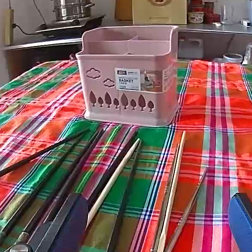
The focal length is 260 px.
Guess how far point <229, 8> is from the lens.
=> About 138.5 centimetres
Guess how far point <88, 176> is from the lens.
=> About 30.2 centimetres
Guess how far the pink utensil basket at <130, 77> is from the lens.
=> About 37.6 centimetres
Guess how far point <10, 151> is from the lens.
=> About 36.6 centimetres
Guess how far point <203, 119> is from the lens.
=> About 39.2 centimetres
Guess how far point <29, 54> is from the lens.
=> About 167.3 centimetres
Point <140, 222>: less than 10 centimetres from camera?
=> Nope
